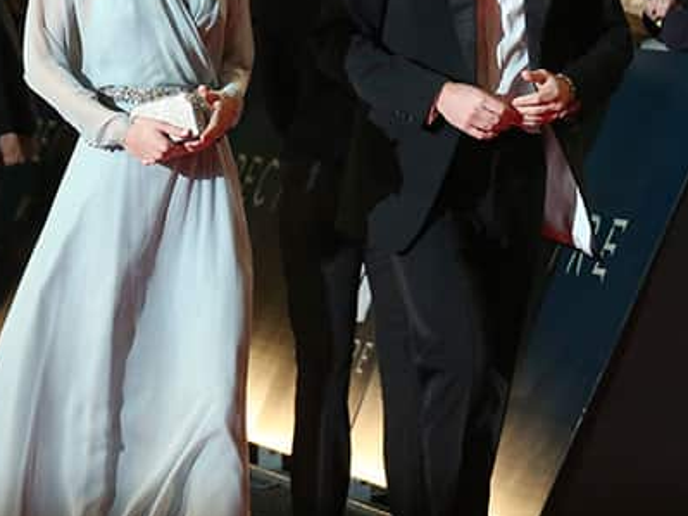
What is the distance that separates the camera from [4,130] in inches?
715

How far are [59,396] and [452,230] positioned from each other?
3.31 feet

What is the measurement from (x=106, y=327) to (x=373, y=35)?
43.5 inches

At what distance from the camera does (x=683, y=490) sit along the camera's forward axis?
15361 mm

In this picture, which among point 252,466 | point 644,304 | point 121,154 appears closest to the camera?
point 121,154

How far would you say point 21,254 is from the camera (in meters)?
22.3

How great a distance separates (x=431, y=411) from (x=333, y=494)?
126 inches

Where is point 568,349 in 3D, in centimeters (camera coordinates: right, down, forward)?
(64, 26, 1551)

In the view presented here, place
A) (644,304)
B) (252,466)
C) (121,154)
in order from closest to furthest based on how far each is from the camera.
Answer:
(121,154), (644,304), (252,466)

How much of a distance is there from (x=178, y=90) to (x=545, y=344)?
136 inches

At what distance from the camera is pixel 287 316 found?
60.3ft

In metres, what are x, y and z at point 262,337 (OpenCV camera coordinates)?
(-0.28, 0.27, 18.45)

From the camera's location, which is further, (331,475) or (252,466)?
(252,466)

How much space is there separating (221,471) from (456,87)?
1027 mm

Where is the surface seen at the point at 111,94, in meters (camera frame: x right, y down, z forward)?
(-0.53, -0.38, 12.45)

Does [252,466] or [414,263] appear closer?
[414,263]

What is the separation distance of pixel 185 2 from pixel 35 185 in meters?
9.89

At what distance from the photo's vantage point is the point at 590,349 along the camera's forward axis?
15.4m

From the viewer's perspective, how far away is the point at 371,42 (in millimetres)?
12976

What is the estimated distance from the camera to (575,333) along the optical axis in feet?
50.9

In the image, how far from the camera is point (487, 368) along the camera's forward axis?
500 inches

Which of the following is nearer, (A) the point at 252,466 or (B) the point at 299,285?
(B) the point at 299,285

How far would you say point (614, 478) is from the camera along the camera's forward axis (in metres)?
15.3
